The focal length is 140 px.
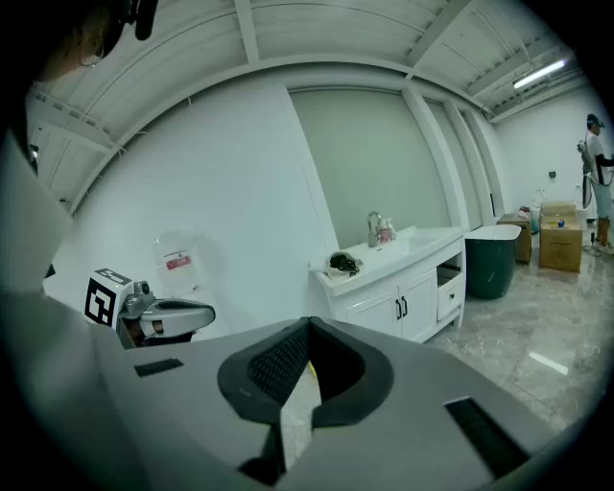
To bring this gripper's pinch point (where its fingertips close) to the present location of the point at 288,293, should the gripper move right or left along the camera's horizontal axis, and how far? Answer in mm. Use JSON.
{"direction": "left", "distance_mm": 149}

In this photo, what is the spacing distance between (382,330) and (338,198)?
1.048 m

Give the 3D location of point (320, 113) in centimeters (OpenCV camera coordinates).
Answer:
(12.8, -133.6, 118.0)

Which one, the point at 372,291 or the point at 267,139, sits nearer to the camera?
the point at 372,291

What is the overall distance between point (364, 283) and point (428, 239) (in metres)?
0.660

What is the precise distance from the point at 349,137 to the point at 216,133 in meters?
1.231

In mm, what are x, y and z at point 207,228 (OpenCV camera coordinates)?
(-783, -122, 993)

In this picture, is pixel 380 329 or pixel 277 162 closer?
pixel 380 329

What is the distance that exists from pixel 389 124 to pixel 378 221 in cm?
127.6

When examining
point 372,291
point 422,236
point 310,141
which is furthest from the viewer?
point 310,141

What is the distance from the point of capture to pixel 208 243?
1.001m

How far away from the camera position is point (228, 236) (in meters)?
1.013

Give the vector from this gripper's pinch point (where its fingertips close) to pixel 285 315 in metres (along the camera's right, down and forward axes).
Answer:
(-0.178, 0.518, 0.987)

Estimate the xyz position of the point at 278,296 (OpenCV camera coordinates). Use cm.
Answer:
(-23.1, 40.9, 107.8)

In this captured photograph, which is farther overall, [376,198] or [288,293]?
[376,198]

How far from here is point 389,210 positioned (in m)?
1.281

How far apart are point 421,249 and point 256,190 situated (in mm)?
1112

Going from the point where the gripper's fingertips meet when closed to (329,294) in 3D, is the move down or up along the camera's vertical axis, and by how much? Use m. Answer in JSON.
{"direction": "down", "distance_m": 0.164}

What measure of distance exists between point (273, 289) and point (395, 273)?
2.756ft

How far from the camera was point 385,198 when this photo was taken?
1273mm

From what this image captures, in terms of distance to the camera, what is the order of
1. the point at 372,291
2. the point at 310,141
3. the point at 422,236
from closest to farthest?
the point at 372,291
the point at 422,236
the point at 310,141

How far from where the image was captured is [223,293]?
3.402 ft

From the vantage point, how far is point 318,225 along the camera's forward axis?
3.489 ft

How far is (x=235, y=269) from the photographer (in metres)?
1.035

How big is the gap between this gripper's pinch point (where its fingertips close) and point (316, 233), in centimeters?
97.1

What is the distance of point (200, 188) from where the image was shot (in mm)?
962

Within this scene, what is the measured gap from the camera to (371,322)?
634 mm
